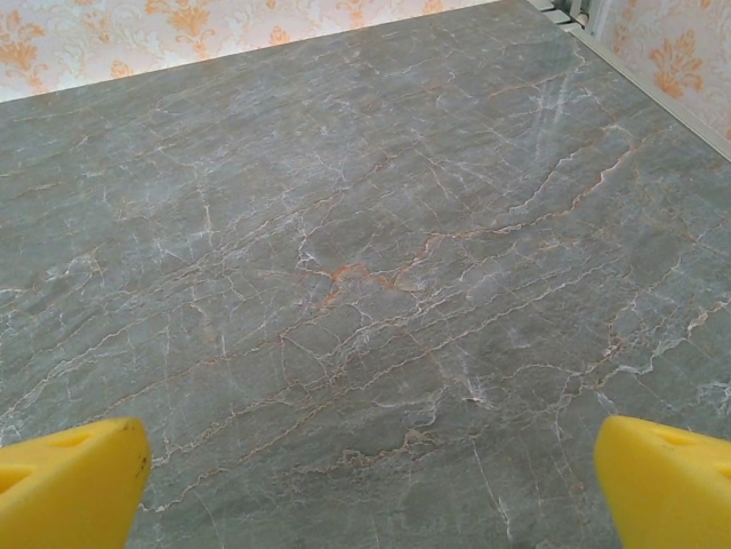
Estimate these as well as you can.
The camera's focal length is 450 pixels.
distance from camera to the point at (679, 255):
20 cm
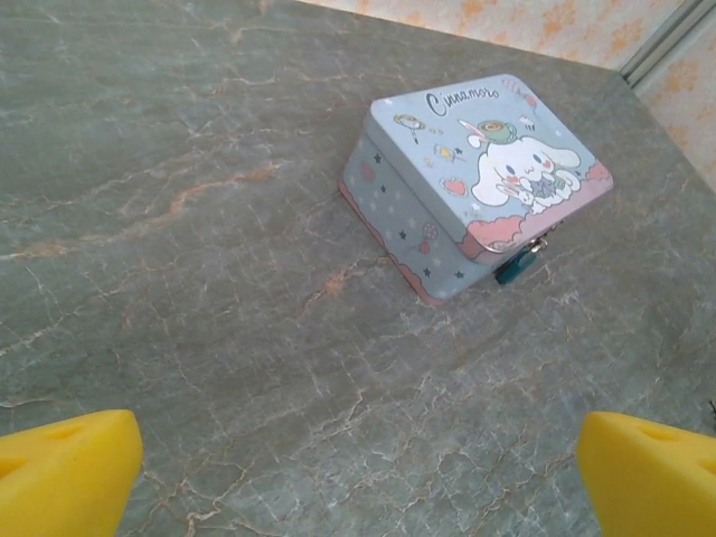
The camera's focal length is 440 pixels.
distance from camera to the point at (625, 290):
40 cm
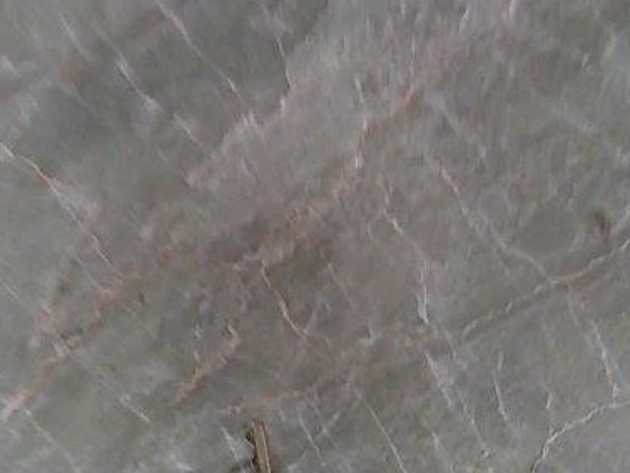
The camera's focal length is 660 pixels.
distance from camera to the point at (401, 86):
15 cm
